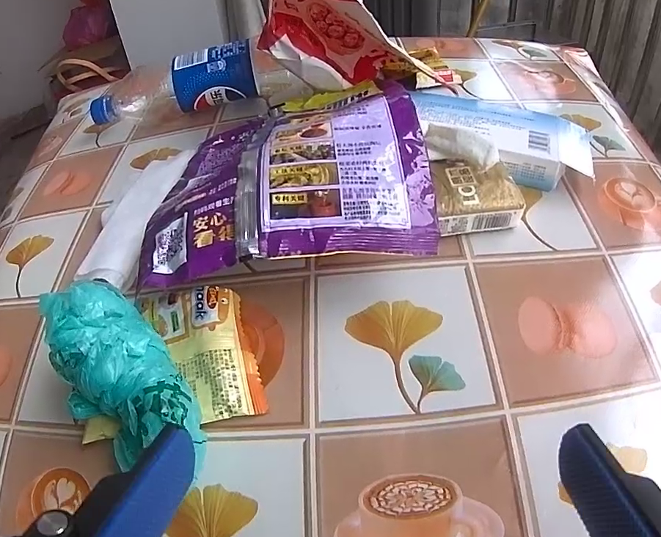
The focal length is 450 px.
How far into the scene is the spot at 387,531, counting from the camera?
17.2 centimetres

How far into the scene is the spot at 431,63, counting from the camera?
41.3 centimetres

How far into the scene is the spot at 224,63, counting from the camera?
38.3 centimetres

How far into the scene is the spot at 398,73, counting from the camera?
35.5 centimetres

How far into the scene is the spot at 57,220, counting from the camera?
34.6 centimetres

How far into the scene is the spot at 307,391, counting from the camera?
22.3 centimetres

